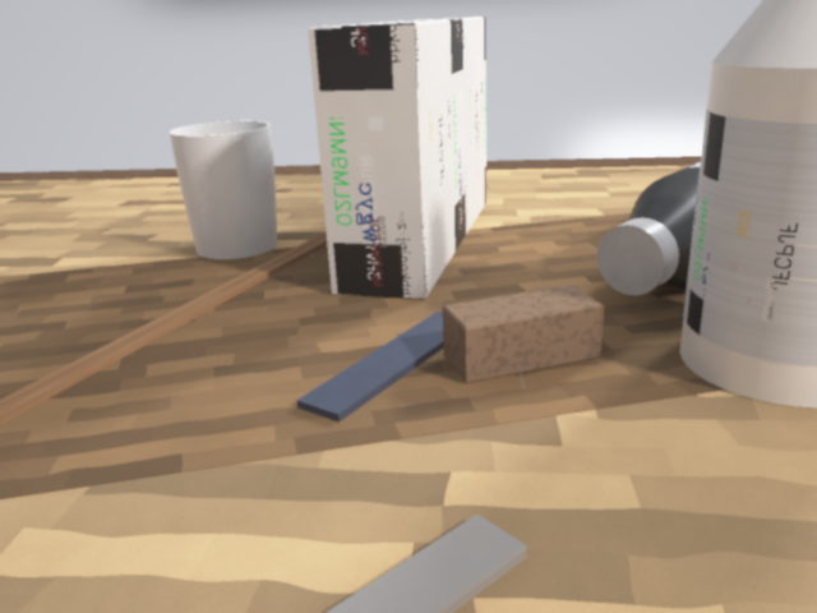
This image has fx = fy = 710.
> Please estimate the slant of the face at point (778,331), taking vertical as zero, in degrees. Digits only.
0
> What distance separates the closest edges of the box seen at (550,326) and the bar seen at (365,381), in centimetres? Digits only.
0.5
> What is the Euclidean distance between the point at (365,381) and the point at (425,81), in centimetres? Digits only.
14.0
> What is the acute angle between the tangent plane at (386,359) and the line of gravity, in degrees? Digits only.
90
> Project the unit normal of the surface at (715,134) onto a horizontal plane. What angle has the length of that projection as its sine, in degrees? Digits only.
90
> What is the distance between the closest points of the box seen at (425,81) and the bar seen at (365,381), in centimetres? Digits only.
2.3
